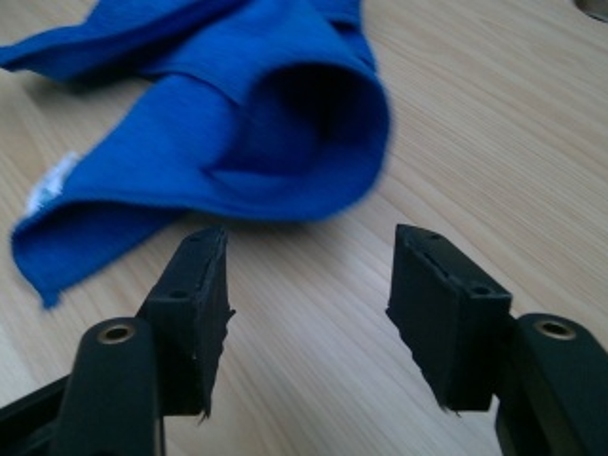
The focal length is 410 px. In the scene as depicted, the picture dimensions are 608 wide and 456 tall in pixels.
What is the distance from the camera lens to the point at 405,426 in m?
0.139

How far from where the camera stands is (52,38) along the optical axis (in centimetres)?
18.0

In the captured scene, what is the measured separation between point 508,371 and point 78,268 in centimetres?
14.5

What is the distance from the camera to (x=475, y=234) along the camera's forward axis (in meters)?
0.188

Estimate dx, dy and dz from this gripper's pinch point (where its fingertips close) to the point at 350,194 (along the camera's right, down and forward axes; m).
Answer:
(0.016, -0.019, 0.048)

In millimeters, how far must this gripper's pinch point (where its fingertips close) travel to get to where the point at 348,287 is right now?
57

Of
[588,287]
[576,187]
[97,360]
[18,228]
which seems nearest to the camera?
[97,360]

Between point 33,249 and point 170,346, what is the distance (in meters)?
0.115

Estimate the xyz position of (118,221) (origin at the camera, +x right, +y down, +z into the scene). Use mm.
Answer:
(-75, -3, 163)

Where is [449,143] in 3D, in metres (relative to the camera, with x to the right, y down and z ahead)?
(0.075, -0.044, 0.220)

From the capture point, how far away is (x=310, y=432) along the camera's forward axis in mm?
134

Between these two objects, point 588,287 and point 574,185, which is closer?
point 588,287

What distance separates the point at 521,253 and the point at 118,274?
169 mm

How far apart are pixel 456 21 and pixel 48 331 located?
1.006ft

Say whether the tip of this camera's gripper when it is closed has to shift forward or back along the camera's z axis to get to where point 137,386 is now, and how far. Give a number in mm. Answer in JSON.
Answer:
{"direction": "back", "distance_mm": 59}

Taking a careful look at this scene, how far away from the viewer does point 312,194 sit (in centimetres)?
16.7

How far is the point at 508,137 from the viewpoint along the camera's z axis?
8.98 inches

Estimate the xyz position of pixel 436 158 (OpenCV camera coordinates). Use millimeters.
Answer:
(66, -35, 212)

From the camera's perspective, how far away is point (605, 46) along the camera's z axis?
0.296m

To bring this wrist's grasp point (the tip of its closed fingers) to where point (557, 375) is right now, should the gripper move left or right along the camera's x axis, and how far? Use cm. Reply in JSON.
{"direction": "right", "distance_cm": 3.4}

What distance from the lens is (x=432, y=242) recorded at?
92 millimetres

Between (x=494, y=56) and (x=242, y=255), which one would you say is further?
(x=494, y=56)

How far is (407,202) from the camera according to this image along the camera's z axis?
194 mm

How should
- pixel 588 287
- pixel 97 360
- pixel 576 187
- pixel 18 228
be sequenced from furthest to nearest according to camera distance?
pixel 576 187 > pixel 588 287 > pixel 18 228 > pixel 97 360

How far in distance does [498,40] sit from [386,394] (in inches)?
9.92

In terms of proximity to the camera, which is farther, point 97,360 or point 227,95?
point 227,95

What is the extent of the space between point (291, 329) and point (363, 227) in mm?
57
